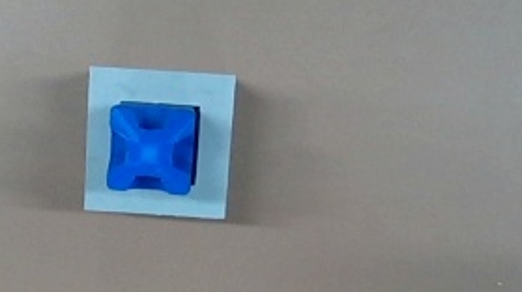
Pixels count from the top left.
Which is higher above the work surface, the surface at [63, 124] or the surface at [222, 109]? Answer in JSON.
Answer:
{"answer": "surface at [222, 109]"}
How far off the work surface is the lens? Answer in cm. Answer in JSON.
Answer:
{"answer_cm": 53}
